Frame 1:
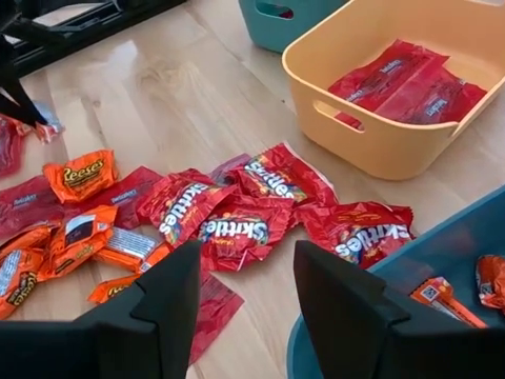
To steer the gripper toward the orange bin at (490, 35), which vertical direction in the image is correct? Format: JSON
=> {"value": "up"}
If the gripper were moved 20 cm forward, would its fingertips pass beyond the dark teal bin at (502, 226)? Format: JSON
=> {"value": true}
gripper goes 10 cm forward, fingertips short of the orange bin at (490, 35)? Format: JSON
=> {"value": true}
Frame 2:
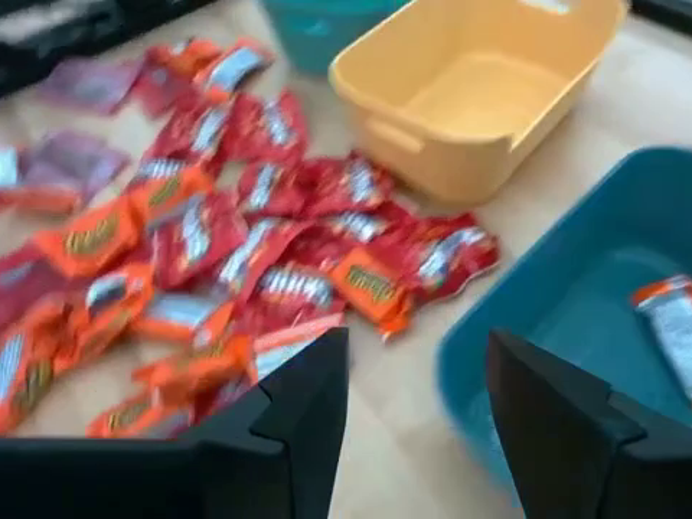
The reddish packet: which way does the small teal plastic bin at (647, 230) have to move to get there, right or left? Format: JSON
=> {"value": "left"}
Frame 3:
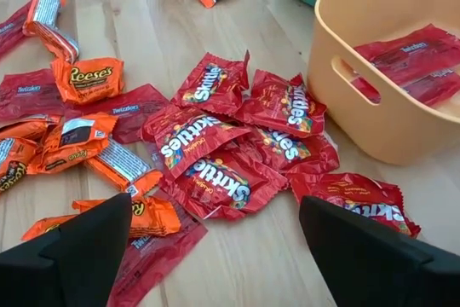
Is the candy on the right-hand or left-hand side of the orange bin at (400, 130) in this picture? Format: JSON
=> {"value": "left"}
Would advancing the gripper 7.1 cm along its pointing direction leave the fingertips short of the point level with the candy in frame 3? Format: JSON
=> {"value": true}
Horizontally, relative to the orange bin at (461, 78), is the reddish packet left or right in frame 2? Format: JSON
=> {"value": "left"}
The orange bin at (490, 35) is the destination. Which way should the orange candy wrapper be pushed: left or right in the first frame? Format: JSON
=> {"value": "right"}
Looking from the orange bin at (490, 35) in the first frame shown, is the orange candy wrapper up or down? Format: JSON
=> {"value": "down"}
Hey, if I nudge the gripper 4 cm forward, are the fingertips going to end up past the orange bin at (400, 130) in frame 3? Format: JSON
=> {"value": false}
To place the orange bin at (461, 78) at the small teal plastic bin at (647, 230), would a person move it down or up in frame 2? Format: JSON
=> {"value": "down"}
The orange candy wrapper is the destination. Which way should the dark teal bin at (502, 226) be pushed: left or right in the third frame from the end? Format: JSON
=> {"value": "left"}
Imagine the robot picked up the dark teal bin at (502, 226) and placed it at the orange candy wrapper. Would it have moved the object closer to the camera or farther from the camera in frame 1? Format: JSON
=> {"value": "farther"}
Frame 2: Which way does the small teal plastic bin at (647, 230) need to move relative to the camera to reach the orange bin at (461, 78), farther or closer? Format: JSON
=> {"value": "farther"}
